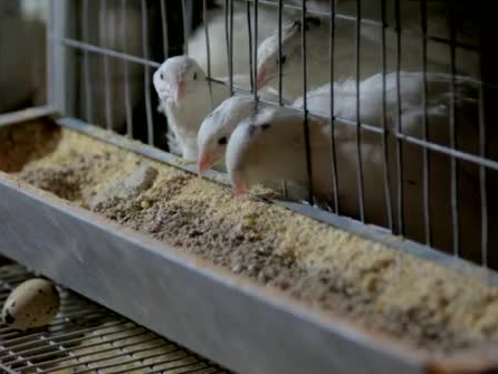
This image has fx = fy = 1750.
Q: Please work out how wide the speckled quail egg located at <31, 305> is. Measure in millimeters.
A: Looks like 25 millimeters.
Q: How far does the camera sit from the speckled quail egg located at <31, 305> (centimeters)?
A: Somewhere near 91.2 centimeters.
